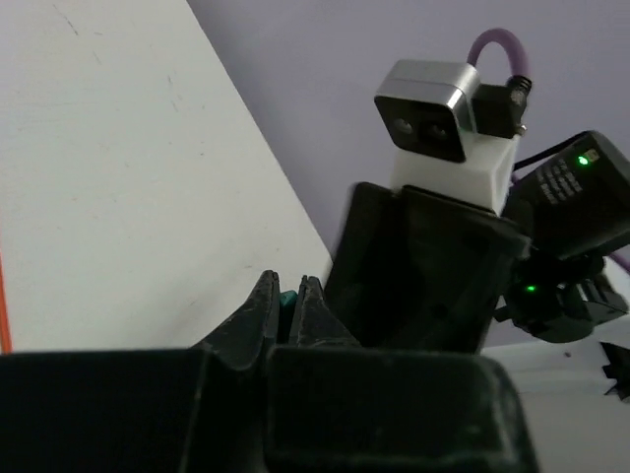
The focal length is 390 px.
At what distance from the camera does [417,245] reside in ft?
0.606

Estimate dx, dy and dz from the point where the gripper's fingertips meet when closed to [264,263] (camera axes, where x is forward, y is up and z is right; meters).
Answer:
(0.389, -0.016, -0.055)

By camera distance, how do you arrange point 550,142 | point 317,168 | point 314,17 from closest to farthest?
point 550,142 < point 314,17 < point 317,168

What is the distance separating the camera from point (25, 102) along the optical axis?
1.080ft

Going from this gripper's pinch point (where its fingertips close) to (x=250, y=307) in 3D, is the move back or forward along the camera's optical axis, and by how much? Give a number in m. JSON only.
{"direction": "back", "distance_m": 0.044}

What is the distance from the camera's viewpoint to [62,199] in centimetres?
32.6

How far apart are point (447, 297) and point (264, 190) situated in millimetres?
473

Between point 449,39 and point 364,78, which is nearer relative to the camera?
point 449,39

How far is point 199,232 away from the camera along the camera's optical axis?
452 millimetres

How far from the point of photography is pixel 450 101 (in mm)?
155

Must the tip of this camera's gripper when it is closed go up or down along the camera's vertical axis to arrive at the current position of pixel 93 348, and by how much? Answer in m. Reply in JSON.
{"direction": "down", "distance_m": 0.068}

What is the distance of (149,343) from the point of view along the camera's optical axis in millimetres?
345

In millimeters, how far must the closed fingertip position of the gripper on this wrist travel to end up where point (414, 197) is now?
80

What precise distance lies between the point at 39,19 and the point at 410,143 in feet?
1.315

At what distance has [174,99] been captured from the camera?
1.664 ft

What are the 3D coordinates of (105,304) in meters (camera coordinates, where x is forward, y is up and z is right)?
(0.324, -0.055, -0.170)

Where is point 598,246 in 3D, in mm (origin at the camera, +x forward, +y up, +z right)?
(232, -4, 177)

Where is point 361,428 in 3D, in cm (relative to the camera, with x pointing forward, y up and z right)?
(3.0, -1.5, 0.4)

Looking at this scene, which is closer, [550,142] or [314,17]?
[550,142]

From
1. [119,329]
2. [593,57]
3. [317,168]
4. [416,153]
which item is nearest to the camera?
[416,153]

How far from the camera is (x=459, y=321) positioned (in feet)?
0.543

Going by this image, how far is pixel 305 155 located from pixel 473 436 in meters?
0.724

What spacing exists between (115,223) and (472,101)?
323 millimetres

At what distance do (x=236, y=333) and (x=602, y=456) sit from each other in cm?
89.8

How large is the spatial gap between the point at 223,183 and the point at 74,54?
8.58 inches

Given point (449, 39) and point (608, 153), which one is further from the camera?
point (449, 39)

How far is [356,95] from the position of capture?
66.7cm
